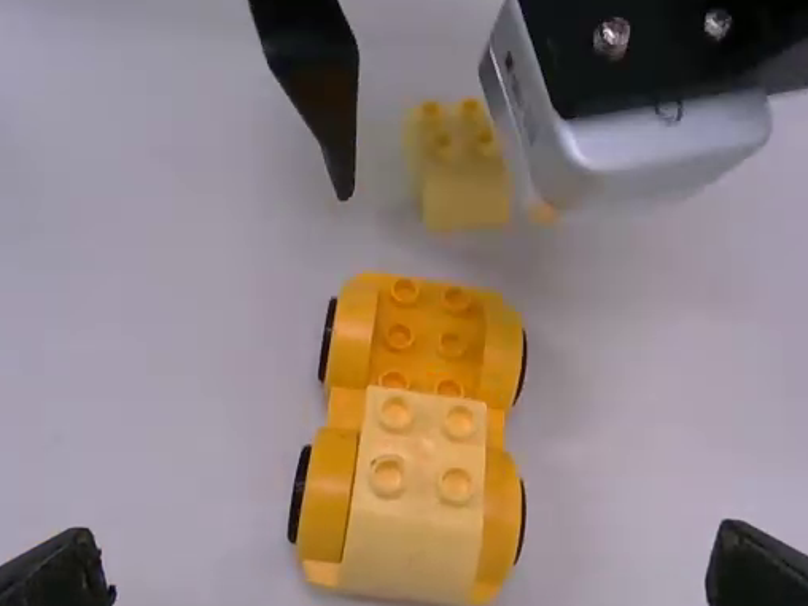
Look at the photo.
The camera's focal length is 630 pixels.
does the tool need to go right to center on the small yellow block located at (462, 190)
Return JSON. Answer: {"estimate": true}
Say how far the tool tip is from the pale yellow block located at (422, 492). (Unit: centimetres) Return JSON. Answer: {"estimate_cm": 5.5}
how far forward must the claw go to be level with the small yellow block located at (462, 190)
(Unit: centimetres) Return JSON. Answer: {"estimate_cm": 15.8}
